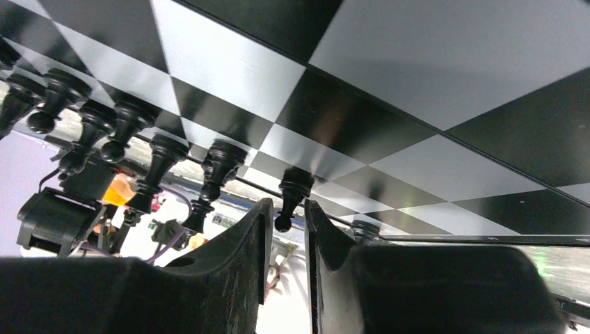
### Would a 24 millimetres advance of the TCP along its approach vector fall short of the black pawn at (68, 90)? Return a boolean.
false

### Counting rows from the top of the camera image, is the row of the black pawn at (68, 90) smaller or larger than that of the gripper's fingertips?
smaller

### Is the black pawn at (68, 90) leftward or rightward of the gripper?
left

